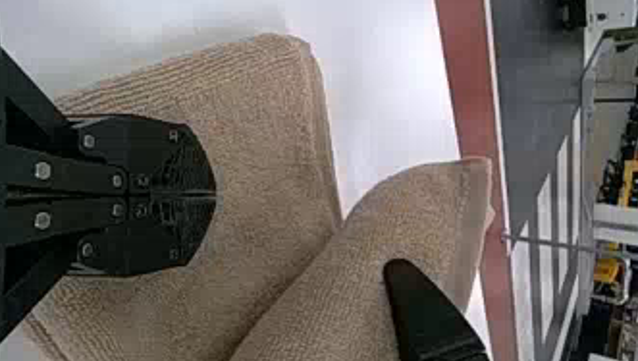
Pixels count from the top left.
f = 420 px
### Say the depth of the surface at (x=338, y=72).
I'd say 0.31 meters.

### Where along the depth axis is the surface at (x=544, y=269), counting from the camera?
4.72 meters, roughly.

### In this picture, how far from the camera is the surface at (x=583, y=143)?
Looks like 5.93 meters.

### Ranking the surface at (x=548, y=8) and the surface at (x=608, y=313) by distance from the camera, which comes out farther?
The surface at (x=608, y=313) is deeper.

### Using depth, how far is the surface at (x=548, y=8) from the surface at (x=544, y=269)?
It comes to 2.89 meters.

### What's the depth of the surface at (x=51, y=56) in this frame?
Somewhere near 0.20 meters.

